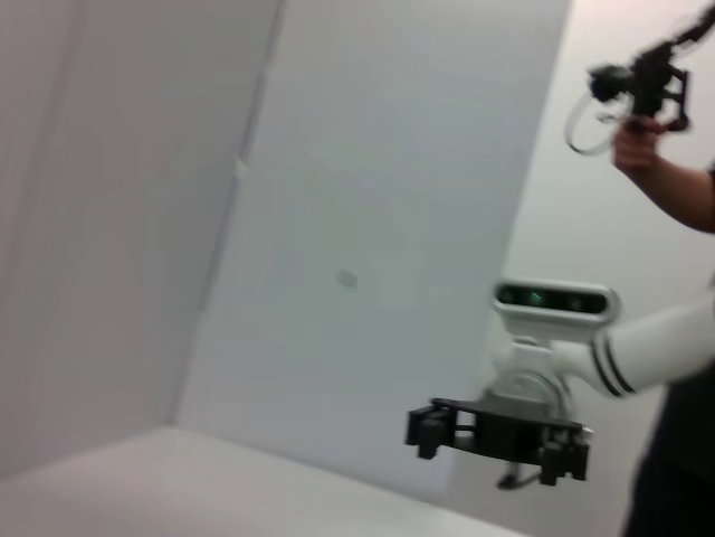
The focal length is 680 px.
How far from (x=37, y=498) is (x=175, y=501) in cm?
14.1

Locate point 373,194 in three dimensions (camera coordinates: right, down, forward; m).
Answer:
(0.034, -0.111, 0.975)

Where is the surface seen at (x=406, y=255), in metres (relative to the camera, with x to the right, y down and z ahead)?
(0.079, -0.022, 0.961)

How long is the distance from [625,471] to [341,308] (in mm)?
1040

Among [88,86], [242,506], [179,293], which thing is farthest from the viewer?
[179,293]

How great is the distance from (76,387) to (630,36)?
5.277 feet

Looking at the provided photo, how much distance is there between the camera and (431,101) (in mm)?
964

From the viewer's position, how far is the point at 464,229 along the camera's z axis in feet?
3.10

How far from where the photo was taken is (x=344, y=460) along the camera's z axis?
0.96m

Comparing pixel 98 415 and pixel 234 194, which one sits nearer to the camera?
pixel 98 415

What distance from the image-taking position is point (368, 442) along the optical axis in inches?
37.72

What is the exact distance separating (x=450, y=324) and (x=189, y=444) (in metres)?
0.40

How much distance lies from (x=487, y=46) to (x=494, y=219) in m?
0.25

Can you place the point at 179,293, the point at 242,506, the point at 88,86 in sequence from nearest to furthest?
the point at 88,86
the point at 242,506
the point at 179,293

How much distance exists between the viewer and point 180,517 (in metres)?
0.71

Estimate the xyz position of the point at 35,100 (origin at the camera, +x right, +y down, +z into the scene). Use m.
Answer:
(-0.271, -0.148, 0.592)

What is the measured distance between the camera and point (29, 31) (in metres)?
0.58

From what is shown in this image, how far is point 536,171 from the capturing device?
177.6 centimetres

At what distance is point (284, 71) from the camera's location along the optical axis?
1.03m

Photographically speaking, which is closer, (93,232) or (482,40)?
(93,232)

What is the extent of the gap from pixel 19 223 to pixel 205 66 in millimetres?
356

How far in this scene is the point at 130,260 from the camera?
0.79 m
